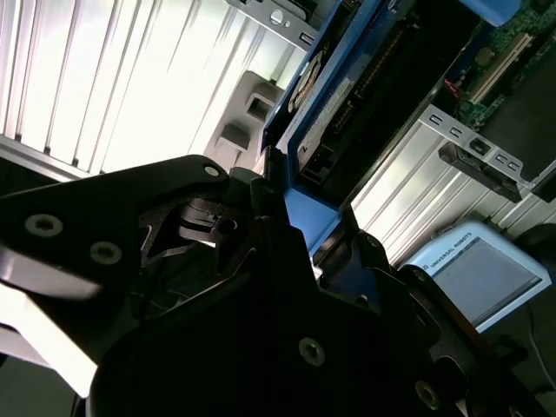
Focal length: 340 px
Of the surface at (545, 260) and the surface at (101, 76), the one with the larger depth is the surface at (545, 260).
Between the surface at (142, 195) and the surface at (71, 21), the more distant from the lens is the surface at (71, 21).
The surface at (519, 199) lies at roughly 345 millimeters from the camera.
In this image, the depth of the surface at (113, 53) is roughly 420 millimeters.
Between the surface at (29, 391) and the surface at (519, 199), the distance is 2010 millimeters.
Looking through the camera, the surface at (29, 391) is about 1548 millimeters away.
